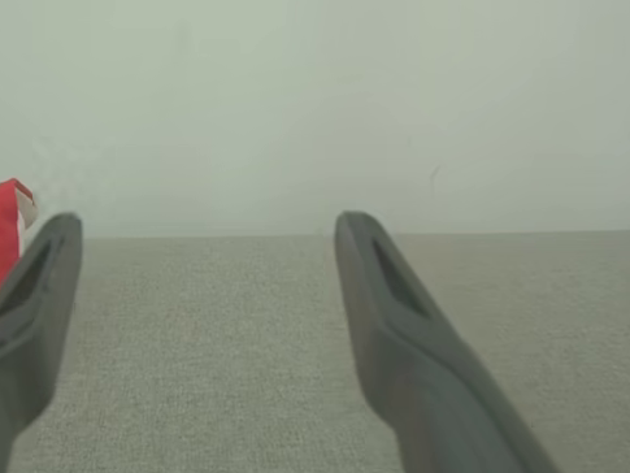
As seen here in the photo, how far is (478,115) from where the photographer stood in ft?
2.220

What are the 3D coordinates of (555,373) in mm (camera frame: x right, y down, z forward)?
(125, 72, 360)

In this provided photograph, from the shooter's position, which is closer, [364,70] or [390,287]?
[390,287]

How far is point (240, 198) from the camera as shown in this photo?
656 millimetres

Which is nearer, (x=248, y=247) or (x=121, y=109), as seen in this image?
(x=248, y=247)

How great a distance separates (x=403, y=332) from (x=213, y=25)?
55.2 cm

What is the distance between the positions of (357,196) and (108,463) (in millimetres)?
456

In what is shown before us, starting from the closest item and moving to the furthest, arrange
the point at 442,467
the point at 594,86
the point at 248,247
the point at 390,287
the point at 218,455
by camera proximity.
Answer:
the point at 442,467 → the point at 390,287 → the point at 218,455 → the point at 248,247 → the point at 594,86

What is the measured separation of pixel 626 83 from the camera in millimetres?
697

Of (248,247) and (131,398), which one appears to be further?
(248,247)

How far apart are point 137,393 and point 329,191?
40.0 cm

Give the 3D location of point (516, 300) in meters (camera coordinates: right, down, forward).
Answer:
(0.126, 0.041, 0.430)

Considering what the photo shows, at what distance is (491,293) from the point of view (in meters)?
0.437

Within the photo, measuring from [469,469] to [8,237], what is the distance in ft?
0.834

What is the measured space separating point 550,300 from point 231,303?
0.671 feet

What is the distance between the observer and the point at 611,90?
0.696 metres

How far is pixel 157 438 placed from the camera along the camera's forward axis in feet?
0.936

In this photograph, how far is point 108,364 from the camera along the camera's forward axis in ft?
1.074

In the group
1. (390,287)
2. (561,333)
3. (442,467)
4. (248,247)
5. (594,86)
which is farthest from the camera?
(594,86)

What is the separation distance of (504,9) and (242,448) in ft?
1.713

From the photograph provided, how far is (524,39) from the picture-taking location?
656mm

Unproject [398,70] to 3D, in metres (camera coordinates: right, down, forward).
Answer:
(0.080, -0.165, 0.640)

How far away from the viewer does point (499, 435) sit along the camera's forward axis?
7.3 cm
